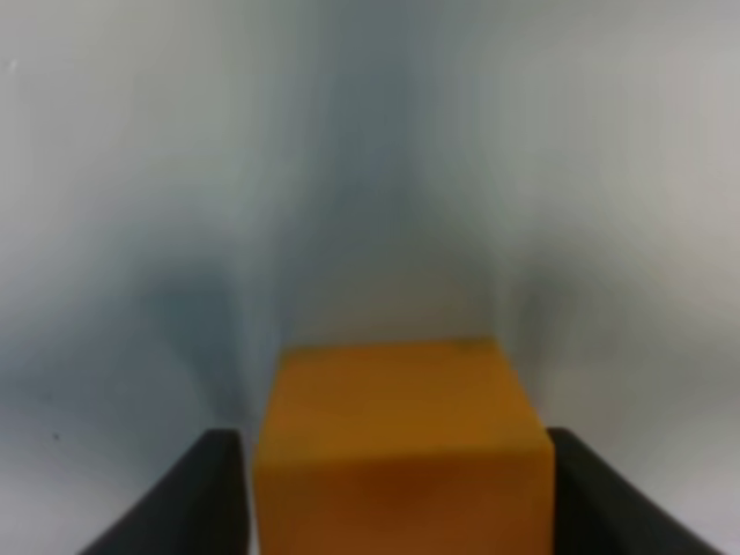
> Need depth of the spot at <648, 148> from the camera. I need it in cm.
roughly 13.4 cm
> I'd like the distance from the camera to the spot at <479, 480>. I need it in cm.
roughly 10.5 cm
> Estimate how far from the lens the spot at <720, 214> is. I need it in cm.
roughly 13.8 cm
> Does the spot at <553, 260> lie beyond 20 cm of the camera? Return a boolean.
false
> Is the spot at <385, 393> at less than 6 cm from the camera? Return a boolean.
false
